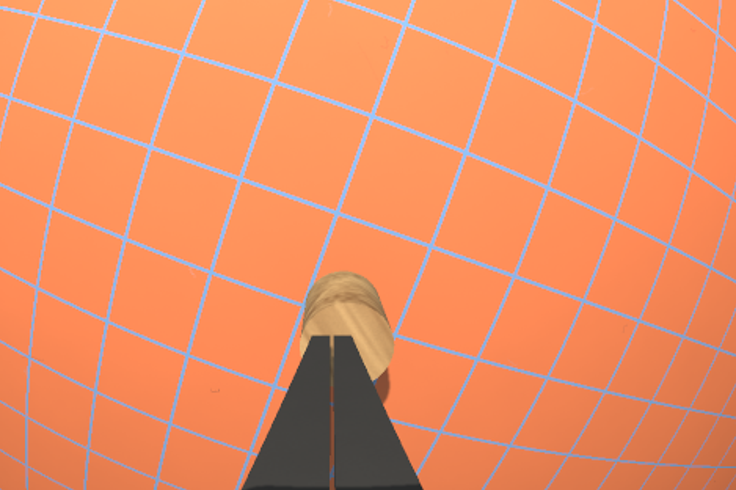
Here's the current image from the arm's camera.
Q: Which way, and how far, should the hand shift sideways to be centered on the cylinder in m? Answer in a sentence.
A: With respect to the gripper tips, the lateral displacement of the cylinder is 0.006 m right.
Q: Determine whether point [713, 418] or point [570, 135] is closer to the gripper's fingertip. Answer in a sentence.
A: Relative to the fingertips, the closer of point [713, 418] and point [570, 135] is point [570, 135].
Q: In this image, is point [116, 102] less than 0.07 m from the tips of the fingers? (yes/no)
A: no
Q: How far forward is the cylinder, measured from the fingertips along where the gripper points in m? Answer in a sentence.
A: The cylinder lies ahead of the gripper tips, along the gripper axis, by 0.007 m.
